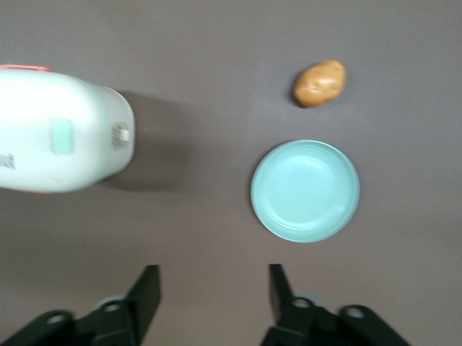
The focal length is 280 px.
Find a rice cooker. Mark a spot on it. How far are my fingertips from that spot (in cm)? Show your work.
Where the fingertips would meet: pixel (216, 268), depth ≈ 15.5 cm
Rice cooker: pixel (61, 140), depth ≈ 35.2 cm
Forward = object depth − fingertip depth = 35.2 − 15.5 = 19.7 cm
Right of the fingertips ≈ -21.0 cm
Down from the fingertips ≈ -9.5 cm
Straight-line distance = √(forward² + right² + down²) = √(19.7² + (-21.0)² + (-9.5)²) = 30.3 cm
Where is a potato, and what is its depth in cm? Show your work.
Pixel: (320, 83)
Edge pixels: (292, 95), (345, 73)
Apparent size = √((345 − 292)² + (95 − 73)²) = 57 px
Real size ≈ 9.3 cm
Distance = focal length × real size / apparent size = 280 × 9.3 / 57 = 45.7 cm
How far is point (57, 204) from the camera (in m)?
0.56
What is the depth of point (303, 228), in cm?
54.5
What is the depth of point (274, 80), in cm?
50.8
